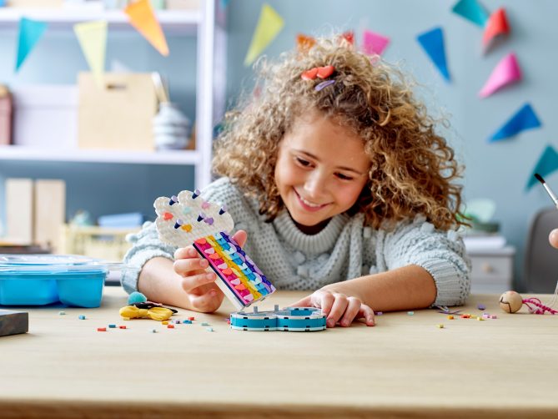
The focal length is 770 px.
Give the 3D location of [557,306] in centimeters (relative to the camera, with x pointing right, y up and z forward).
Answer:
(40, -14, 109)

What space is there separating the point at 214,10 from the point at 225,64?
29 cm

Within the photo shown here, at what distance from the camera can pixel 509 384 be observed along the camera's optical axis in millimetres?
567

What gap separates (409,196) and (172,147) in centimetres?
144

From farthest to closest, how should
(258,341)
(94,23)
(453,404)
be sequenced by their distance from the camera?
(94,23)
(258,341)
(453,404)

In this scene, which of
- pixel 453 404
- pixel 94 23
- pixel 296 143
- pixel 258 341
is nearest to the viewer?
pixel 453 404

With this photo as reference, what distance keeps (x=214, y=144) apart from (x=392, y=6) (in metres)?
1.05

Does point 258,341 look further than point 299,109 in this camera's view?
No

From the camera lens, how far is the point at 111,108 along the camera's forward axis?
264cm

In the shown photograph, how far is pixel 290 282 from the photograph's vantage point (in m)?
1.36

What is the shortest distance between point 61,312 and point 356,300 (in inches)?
14.0

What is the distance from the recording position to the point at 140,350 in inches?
26.5

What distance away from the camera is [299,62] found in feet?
4.62

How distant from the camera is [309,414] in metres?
0.48

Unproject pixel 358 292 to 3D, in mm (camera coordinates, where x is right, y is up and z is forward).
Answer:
(106, -111, 1023)

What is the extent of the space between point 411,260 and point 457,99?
1.78 meters

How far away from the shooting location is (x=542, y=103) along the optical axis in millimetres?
2823

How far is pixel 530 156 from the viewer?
283cm

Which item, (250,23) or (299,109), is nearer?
(299,109)

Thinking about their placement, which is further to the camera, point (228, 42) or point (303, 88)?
point (228, 42)

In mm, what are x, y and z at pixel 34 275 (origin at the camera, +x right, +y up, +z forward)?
(-309, -84, 969)

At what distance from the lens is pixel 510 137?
2834 mm

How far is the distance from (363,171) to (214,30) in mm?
1472
